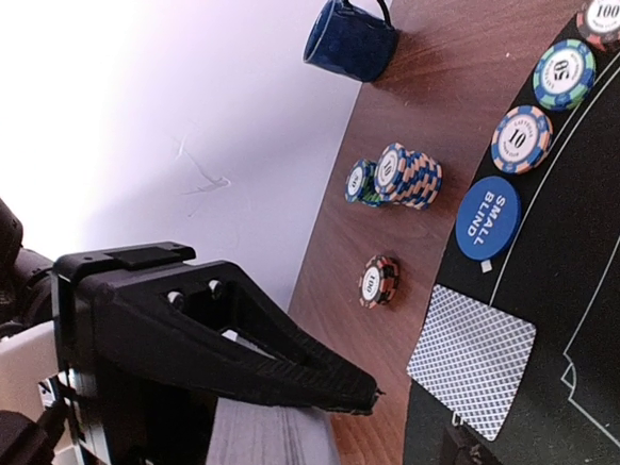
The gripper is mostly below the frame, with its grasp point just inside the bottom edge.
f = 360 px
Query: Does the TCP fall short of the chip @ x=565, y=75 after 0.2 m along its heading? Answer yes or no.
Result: no
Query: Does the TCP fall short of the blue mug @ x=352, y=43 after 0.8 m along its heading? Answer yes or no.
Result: no
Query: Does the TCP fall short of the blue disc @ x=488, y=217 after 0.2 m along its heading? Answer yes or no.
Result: no
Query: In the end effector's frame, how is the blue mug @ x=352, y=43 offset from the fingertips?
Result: 0.3 cm to the right, 15.6 cm up, 35.1 cm forward
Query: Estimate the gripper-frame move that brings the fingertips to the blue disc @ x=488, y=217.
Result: 7.6 cm to the right, 2.9 cm up, 11.8 cm forward
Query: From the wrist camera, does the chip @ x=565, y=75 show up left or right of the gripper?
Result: right
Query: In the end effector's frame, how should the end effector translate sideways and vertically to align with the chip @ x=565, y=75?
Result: 10.9 cm to the right, 11.1 cm up
